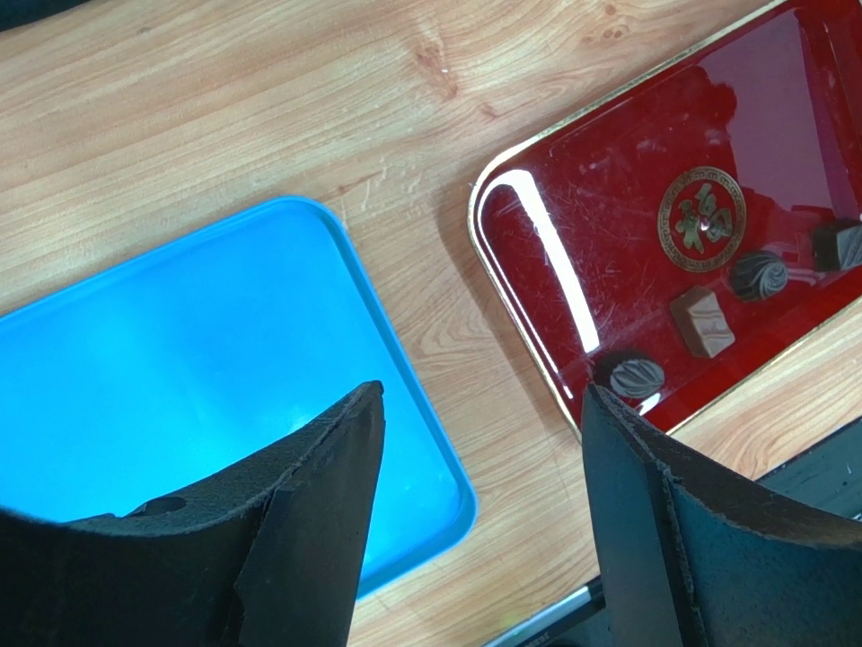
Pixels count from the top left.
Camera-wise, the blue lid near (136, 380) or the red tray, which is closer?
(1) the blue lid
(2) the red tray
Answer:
(1)
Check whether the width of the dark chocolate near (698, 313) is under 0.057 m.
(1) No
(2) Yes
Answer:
(2)
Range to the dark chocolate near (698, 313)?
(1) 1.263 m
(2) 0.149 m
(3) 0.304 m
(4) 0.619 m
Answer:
(3)
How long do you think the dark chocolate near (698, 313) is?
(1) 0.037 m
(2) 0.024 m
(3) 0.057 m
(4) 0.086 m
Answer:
(1)
